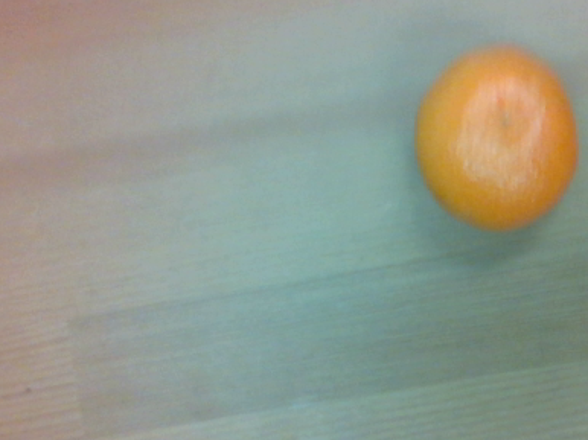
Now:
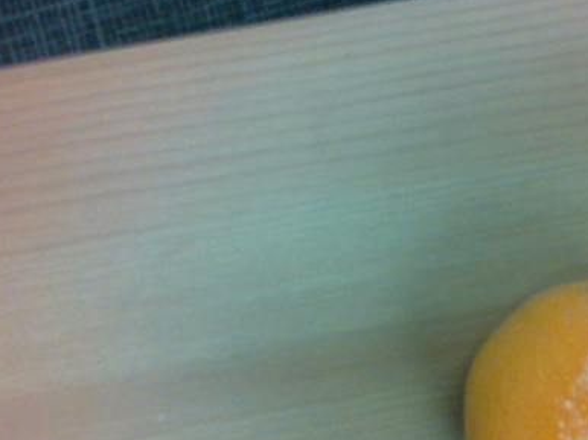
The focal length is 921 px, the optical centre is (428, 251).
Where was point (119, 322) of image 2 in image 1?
[206, 93]
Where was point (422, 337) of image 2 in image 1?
[394, 107]
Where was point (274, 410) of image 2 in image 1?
[301, 150]
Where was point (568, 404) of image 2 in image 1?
[469, 113]
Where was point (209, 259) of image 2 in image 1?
[261, 56]
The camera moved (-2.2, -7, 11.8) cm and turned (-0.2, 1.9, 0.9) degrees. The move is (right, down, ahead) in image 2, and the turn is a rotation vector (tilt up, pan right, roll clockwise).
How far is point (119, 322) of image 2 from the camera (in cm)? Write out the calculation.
In image 1: (206, 93)
Lens distortion: small
With the camera's turn undone = (206, 93) rotated by (0.2, -1.9, -0.9) degrees = (171, 92)
Shift in y = 92 - 322 = -230 px
Pixels from centre = 92 - 251 = -159 px
Depth = (focal length × move down - pixels from centre × move ahead) / shift = (921 × (-7) - (-159) × 11.8) / (-230) = (-6447 - (-1876.2)) / (-230) = -4570.8 / (-230) = 19.9 cm
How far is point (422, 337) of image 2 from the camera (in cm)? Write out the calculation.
In image 1: (394, 107)
Lens distortion: small
With the camera's turn undone = (394, 107) rotated by (0.2, -1.9, -0.9) degrees = (361, 104)
Shift in y = 104 - 337 = -233 px
Pixels from centre = 104 - 251 = -147 px
Depth = (focal length × move down - pixels from centre × move ahead) / shift = (921 × (-7) - (-147) × 11.8) / (-233) = (-6447 - (-1734.6)) / (-233) = -4712.4 / (-233) = 20.2 cm
